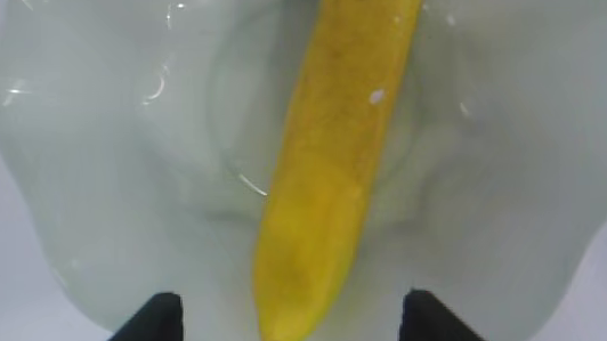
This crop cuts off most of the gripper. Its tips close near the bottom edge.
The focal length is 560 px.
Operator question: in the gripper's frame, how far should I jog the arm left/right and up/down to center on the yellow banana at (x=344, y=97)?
right: 1.9 centimeters / up: 3.2 centimeters
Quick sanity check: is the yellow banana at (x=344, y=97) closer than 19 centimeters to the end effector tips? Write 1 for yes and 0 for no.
1
